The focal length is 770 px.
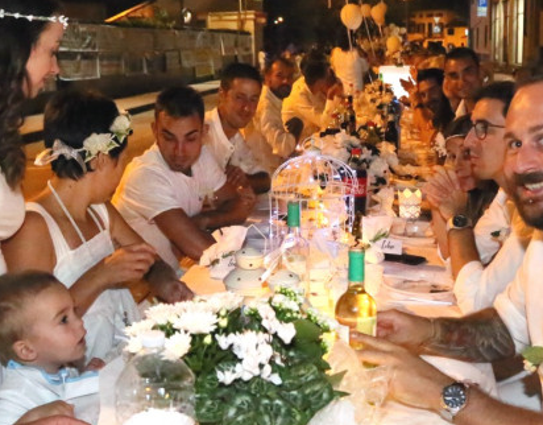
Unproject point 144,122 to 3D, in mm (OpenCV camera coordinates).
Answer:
(-2717, -1927, 16438)

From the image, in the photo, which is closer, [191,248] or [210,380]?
[210,380]

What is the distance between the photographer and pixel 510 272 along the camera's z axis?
302 centimetres

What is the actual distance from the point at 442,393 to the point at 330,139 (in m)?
3.99

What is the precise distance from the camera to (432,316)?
9.92ft

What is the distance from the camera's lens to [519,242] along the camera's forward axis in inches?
119

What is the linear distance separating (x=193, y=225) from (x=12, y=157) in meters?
1.65

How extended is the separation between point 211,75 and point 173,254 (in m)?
21.6

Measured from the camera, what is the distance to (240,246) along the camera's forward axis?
3.86 meters

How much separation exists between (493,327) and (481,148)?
3.87ft

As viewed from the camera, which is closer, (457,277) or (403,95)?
(457,277)

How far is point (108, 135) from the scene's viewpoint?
3.10m

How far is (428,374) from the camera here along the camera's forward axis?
6.76 feet

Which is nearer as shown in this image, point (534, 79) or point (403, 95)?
point (534, 79)

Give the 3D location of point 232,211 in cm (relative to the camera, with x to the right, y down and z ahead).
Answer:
(-24, 0, 480)

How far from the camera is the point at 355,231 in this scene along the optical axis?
4.04 m

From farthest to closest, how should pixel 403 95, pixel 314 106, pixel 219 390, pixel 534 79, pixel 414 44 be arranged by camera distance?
pixel 414 44 → pixel 403 95 → pixel 314 106 → pixel 534 79 → pixel 219 390

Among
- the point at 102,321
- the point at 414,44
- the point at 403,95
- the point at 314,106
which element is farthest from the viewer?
the point at 414,44

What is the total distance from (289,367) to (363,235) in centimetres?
246

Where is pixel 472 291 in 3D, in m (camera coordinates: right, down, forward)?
(0.82, 0.32, 3.10)

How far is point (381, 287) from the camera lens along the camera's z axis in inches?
132

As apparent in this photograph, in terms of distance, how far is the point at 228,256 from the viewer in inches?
145

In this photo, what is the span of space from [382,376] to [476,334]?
3.65ft
